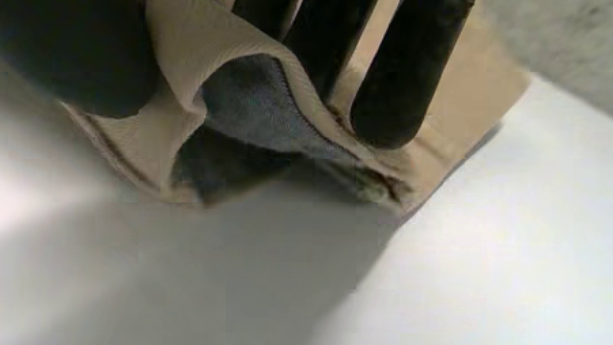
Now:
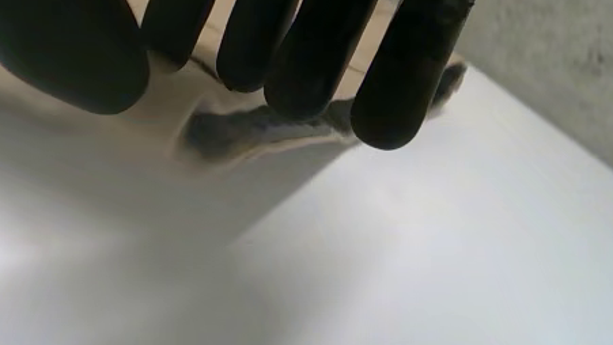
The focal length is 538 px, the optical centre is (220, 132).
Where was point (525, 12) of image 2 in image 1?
out of view
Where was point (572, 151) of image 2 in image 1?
[579, 106]
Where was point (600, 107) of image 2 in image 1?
[598, 60]
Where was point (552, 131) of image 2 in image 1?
[555, 89]
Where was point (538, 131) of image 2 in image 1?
[543, 90]
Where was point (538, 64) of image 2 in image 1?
[531, 24]
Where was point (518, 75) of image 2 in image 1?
[512, 38]
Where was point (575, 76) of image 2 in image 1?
[570, 32]
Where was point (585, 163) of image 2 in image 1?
[593, 116]
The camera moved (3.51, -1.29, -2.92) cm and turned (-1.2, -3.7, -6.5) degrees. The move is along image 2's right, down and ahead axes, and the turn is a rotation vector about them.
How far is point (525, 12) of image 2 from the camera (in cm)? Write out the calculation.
Match in image 1: out of view, so can't triangulate
Depth ≈ 55.5 cm
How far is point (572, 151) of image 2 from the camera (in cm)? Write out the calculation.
Match in image 1: (579, 106)
Lens distortion: small
Corrected for the turn = (579, 106) rotated by (1.2, 3.7, 6.5) degrees = (633, 138)
Parallax in x = 633 − 572 = 61 px
Pixels from centre = 633 − 220 = 413 px
Depth = (focal length × move right − pixels from centre × move ahead) ÷ parallax = (538 × 3.51 − 413 × (-2.92)) ÷ 61 = (1888.38 − (-1205.96)) ÷ 61 = 3094.34 ÷ 61 = 50.7 cm
